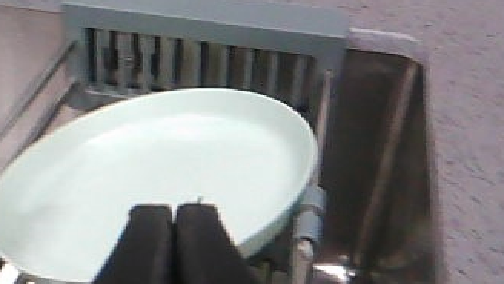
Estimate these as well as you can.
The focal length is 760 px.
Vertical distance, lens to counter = 22.5 cm
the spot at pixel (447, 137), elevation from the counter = 0.0 cm
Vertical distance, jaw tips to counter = 13.9 cm
